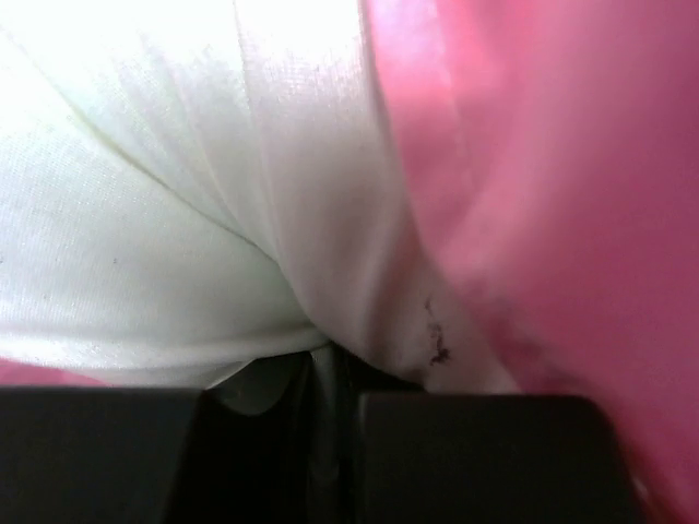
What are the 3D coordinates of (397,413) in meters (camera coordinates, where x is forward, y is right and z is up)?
(0.033, 0.004, -0.011)

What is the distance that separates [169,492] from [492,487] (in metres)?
0.023

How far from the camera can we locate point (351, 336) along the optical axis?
95mm

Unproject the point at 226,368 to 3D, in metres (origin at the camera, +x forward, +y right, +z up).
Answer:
(0.101, -0.029, -0.024)

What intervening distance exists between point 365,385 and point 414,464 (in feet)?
0.168

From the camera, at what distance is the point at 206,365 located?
0.331 feet

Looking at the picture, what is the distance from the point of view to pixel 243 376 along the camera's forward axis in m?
0.086

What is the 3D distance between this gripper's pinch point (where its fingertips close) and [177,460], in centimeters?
11.7

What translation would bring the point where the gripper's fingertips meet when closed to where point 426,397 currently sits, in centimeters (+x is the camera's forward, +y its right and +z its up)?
(-11.5, 1.2, 0.6)

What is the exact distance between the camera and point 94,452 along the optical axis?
31 mm

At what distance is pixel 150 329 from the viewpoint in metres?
0.102

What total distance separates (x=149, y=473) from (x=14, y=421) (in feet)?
0.039

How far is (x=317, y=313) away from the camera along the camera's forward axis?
0.318ft

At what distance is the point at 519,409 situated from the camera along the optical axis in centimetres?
3.3

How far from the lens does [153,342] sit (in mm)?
102

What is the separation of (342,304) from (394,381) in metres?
0.021

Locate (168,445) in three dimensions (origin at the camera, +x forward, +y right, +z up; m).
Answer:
(0.032, -0.014, -0.013)

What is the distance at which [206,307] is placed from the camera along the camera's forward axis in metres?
0.103

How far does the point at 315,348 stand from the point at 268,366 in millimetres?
14
